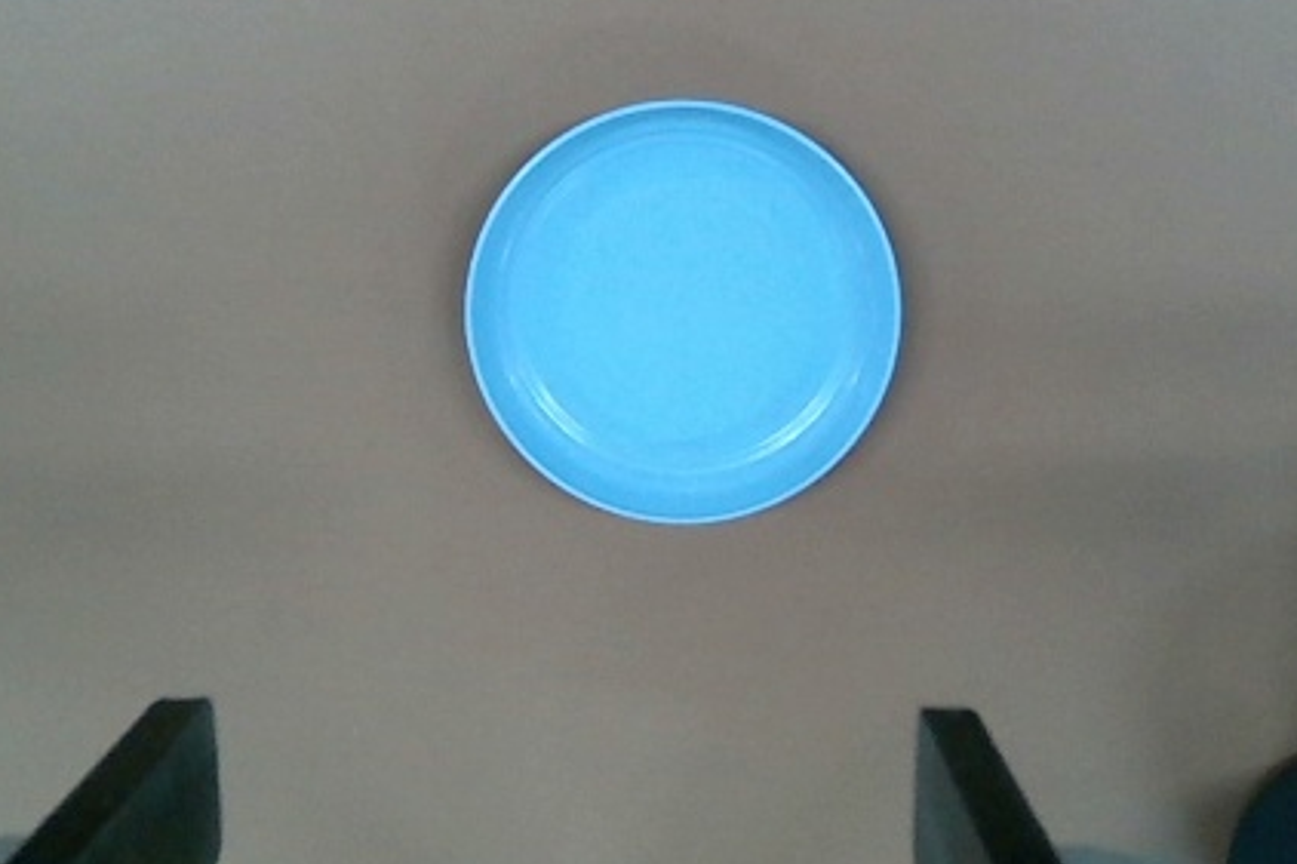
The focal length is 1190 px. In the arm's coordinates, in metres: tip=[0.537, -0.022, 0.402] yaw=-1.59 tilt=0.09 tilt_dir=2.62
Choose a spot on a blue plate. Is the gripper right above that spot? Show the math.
Blue plate: at (686, 284)
Going straight down, the gripper lands at: (660, 267)
Gap right in the picture ≈ 0.012 m
Gap up in the picture ≈ -0.008 m
Picture right, in the arm's axes = (cos(yaw), sin(yaw)) = (cos(-1.59), sin(-1.59)) = (-0.019, -1.000)
Picture up, in the arm's axes = (-sin(yaw), cos(yaw)) = (1.000, -0.019)
Move = gap right · picture right + gap up · picture up = 0.012 · (-0.019, -1.000) + (-0.008) · (1.000, -0.019) = (-0.008, -0.012) m
New position = tip + move = (0.537, -0.022) + (-0.008, -0.012) = (0.529, -0.034) m
Length of the move = √((-0.008)² + (-0.012)²) = 0.014 m
Lined up (within 0.02 m)? 0.014 < 0.02, so yes
